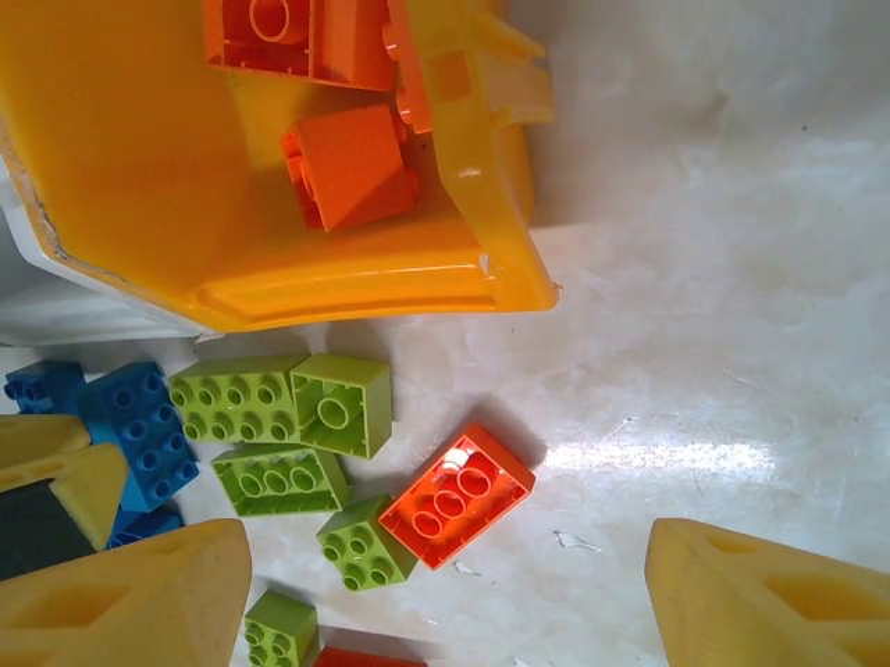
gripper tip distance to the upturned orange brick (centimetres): 11.5
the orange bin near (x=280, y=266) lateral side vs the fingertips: left
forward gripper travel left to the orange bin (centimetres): 8.7
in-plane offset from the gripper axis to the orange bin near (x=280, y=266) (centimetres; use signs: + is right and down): (-4.9, -2.1)
